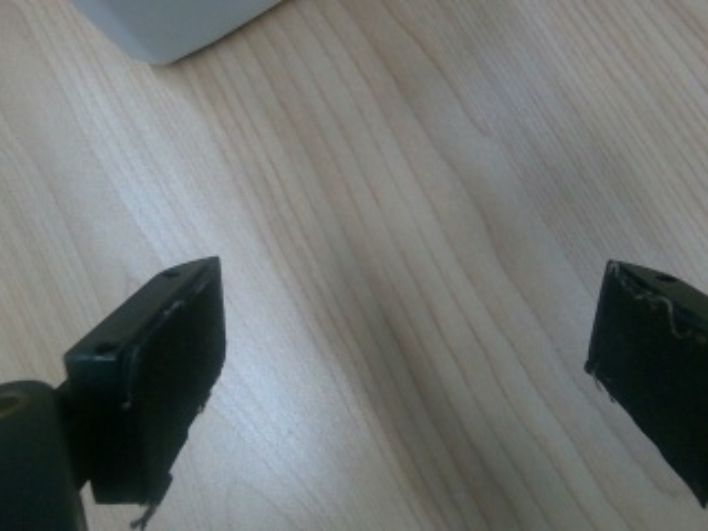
What's the depth of the spot at pixel 282,310 in this frame?
(A) 13.2 inches
(B) 6.2 inches
Answer: B
What's nearer the camera in this picture, the spot at pixel 277,235 or the spot at pixel 660,359?
(A) the spot at pixel 660,359
(B) the spot at pixel 277,235
Answer: A
How far does the camera sit from the spot at pixel 29,151?
(A) 3.8 inches
(B) 6.5 inches
Answer: B
Estimate depth: the spot at pixel 397,375.
(A) 1.7 inches
(B) 0.9 inches
(C) 6.0 inches
(D) 3.2 inches
Answer: C
Given 3 inches, is the spot at pixel 443,138 nearer the camera than that?
(A) No
(B) Yes
Answer: A
What distance separates the spot at pixel 29,151 from the spot at pixel 443,138?
(A) 3.4 inches
(B) 9.1 inches
(C) 14.8 inches
(D) 5.6 inches
Answer: D
